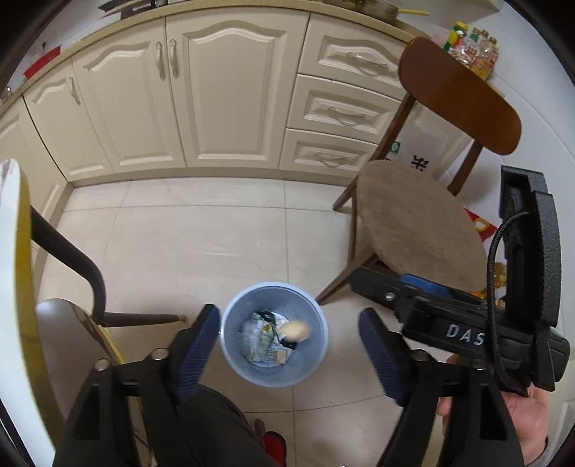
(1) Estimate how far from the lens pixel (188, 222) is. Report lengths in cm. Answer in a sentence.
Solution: Pixel (188, 222) sits about 84.7cm away.
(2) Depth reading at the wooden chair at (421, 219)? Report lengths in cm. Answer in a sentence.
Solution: The camera is 49.1cm from the wooden chair at (421, 219).
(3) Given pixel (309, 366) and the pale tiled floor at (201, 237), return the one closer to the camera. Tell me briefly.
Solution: Pixel (309, 366), it seems.
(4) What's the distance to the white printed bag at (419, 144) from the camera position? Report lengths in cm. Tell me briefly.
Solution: Somewhere near 70.4cm.
